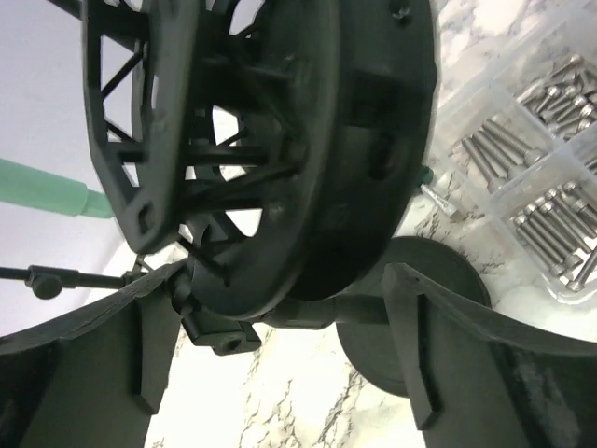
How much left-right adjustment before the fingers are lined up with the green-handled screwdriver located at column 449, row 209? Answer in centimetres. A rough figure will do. 11 right
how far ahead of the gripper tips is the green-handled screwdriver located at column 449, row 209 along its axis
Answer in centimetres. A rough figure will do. 9
